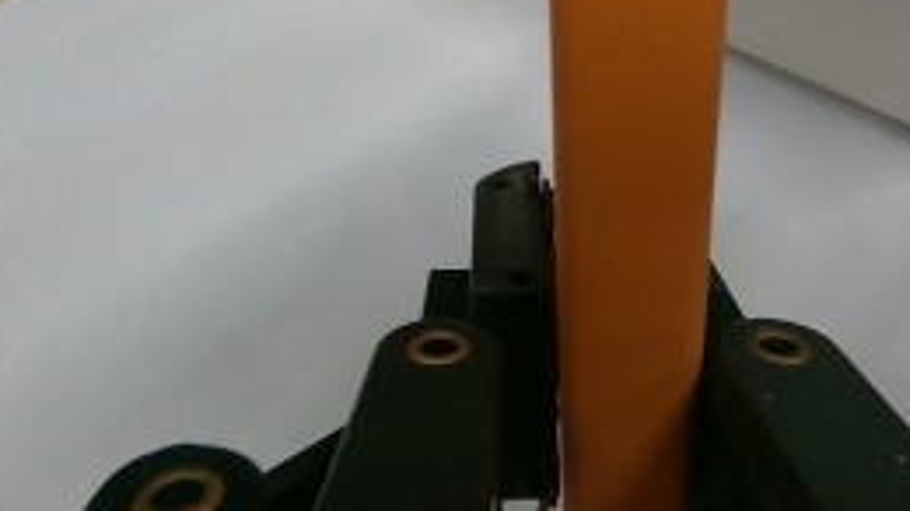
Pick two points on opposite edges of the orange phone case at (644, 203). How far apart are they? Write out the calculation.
Actual span ≈ 1.3 cm
Endpoints: (558, 203), (712, 203)
Apparent span = 712 − 558 = 154 px
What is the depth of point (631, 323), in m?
0.07
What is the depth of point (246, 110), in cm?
27.8
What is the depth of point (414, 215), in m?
0.24
